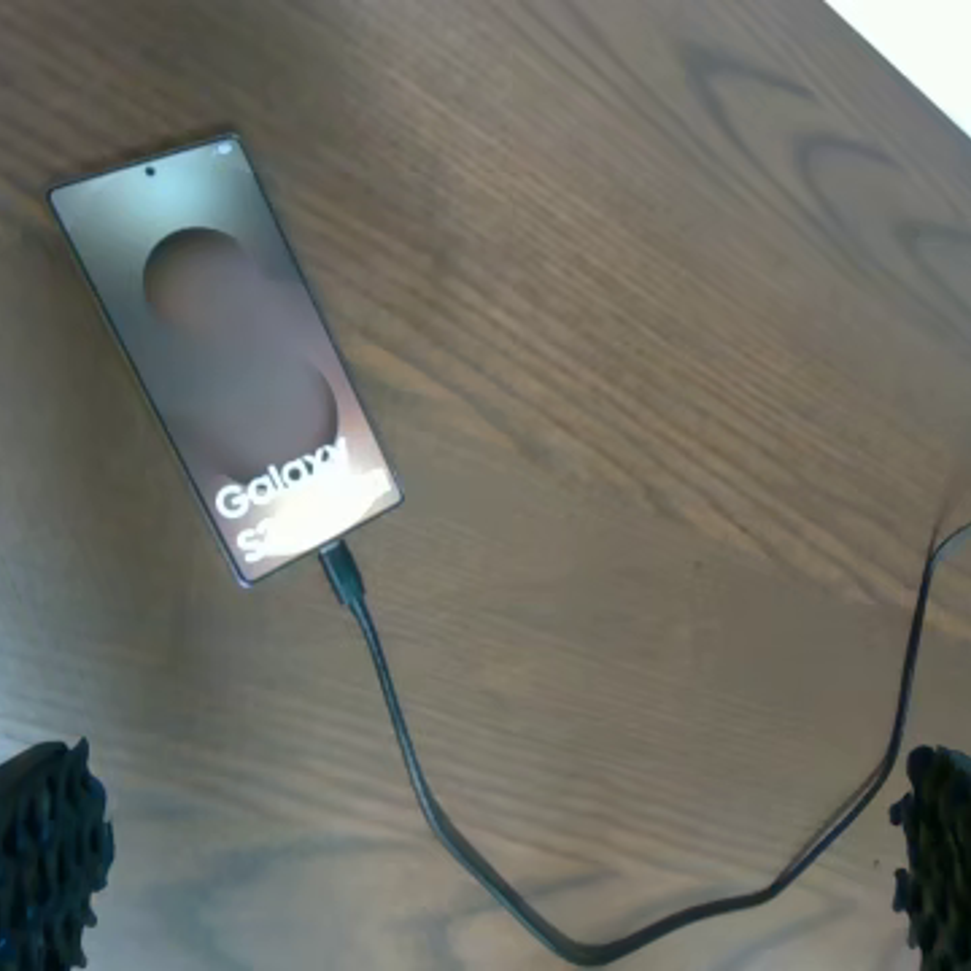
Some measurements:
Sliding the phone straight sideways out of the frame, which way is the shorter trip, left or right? left
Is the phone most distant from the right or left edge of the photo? right
